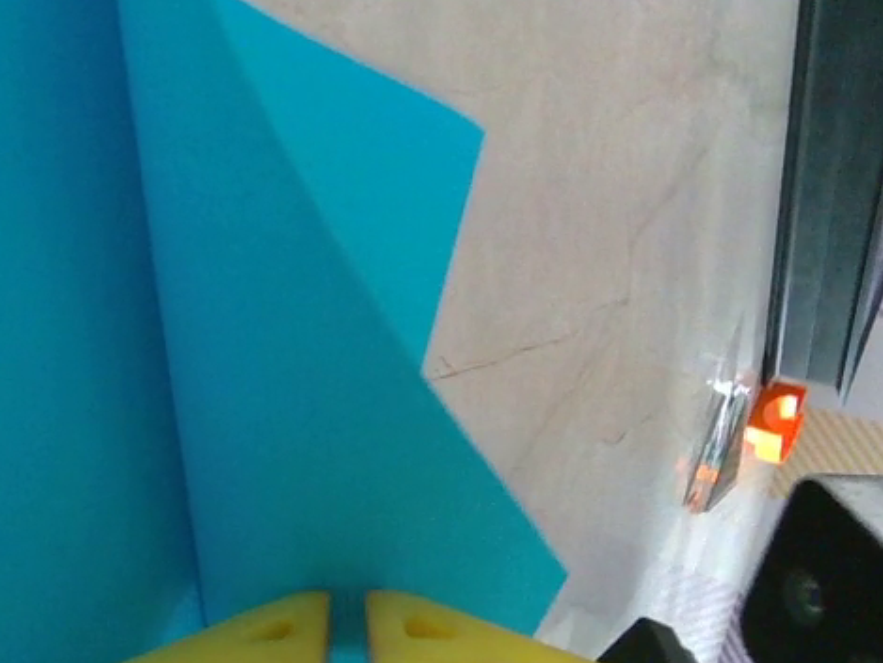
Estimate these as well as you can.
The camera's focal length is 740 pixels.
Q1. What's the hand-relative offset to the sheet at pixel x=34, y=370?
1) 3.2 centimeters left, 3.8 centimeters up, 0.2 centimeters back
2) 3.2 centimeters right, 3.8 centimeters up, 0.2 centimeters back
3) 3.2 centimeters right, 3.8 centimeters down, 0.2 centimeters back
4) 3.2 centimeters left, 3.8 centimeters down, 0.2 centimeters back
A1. 1)

